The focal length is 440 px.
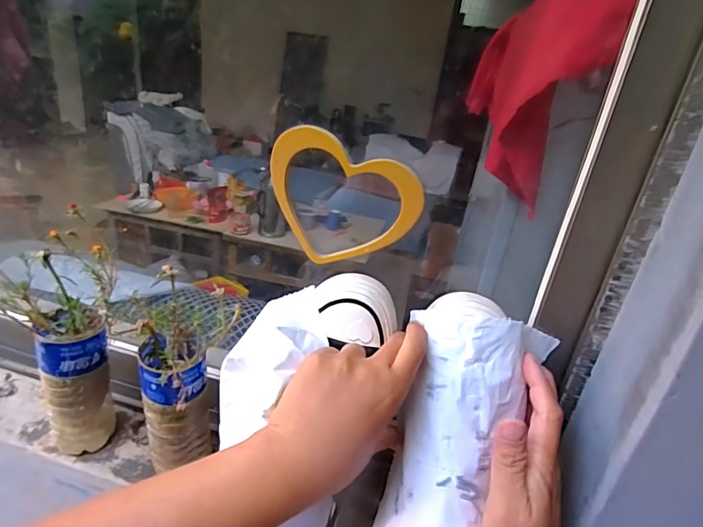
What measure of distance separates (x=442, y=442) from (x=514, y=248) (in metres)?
0.313

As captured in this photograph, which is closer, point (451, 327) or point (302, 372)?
point (302, 372)

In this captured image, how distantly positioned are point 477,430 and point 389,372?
92 millimetres

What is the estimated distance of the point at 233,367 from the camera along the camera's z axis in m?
0.351

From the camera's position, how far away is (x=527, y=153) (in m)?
0.498

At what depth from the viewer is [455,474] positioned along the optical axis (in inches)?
13.07

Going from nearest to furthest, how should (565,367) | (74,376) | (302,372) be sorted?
(302,372) → (565,367) → (74,376)

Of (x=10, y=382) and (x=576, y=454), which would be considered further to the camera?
(x=10, y=382)

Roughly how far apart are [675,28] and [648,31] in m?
0.015

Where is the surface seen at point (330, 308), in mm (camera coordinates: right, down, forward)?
(-19, 40, 382)

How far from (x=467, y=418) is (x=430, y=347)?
0.202 feet

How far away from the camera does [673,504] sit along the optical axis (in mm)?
303

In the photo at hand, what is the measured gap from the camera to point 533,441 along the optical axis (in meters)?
0.325

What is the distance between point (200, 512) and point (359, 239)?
2.714 meters

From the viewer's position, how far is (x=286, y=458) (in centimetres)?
27.2

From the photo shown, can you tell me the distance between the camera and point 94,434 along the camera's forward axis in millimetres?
486

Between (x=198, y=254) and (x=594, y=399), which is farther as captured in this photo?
(x=198, y=254)

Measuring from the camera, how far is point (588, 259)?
358 millimetres

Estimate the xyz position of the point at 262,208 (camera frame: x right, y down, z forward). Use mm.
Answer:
(-503, -309, 2434)

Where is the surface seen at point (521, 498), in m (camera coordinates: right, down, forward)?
(0.117, 0.162, 0.302)

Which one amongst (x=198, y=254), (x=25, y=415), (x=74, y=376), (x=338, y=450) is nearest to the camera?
(x=338, y=450)

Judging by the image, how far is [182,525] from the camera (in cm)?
23.6

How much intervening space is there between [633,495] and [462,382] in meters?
0.132
